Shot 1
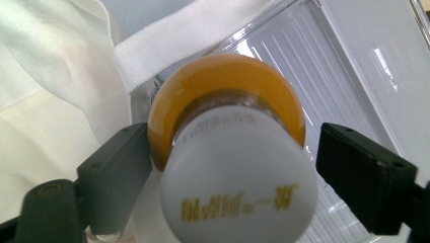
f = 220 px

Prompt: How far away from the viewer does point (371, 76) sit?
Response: Point (371, 76) sits 20.5 cm from the camera.

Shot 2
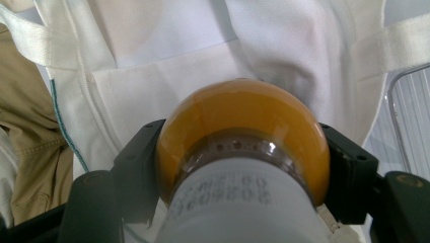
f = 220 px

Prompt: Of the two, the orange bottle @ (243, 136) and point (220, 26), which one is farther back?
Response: Looking at the orange bottle @ (243, 136) and point (220, 26), the one further back is point (220, 26).

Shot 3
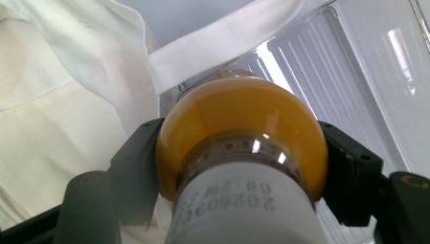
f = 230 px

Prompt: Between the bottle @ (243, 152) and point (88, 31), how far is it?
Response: The segment joining point (88, 31) and the bottle @ (243, 152) has a length of 14.7 cm.

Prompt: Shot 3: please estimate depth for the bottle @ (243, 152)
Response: The picture puts the bottle @ (243, 152) at a depth of 6.8 cm.

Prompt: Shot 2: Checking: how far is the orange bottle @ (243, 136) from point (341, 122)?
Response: The distance separating the orange bottle @ (243, 136) and point (341, 122) is roughly 12.0 cm.

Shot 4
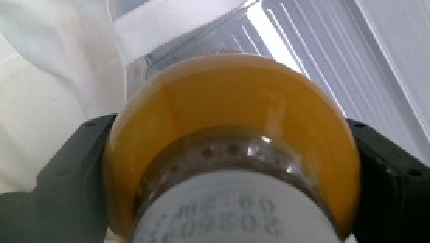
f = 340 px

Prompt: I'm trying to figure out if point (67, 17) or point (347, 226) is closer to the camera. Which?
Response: In the depth comparison of point (67, 17) and point (347, 226), the closer one is point (347, 226).

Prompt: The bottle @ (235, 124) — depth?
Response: In camera coordinates, the bottle @ (235, 124) has a depth of 7.4 cm.

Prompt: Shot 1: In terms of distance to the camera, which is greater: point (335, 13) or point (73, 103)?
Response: Of point (335, 13) and point (73, 103), the one farther from the camera is point (335, 13).

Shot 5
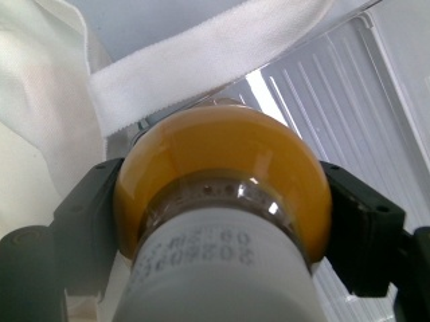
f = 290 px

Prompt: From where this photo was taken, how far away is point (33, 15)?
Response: Point (33, 15) lies at roughly 14.4 cm from the camera.

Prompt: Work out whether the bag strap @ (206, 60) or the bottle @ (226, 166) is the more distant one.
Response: Between the bag strap @ (206, 60) and the bottle @ (226, 166), the greater distance from the camera belongs to the bag strap.

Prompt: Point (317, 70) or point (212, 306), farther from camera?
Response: Comparing point (317, 70) with point (212, 306), the object at greater depth is point (317, 70).

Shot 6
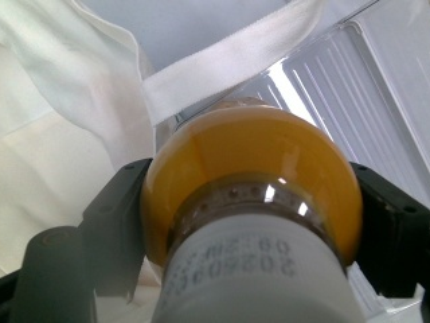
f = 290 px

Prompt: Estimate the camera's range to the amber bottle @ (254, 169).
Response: The distance between the camera and the amber bottle @ (254, 169) comes out to 7.2 cm.

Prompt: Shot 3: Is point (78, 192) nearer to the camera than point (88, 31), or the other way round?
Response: For point (88, 31) versus point (78, 192), closer to the camera is point (78, 192).

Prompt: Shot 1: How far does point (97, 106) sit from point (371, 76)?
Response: The direct distance between point (371, 76) and point (97, 106) works out to 23.3 cm.

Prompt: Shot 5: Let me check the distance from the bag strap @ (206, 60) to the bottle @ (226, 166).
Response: The distance separating the bag strap @ (206, 60) and the bottle @ (226, 166) is roughly 5.2 cm.

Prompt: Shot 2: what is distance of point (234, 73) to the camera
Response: By my estimate, point (234, 73) is 20.8 cm from the camera.

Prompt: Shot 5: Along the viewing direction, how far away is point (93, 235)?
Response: The estimated depth of point (93, 235) from the camera is 7.2 cm.

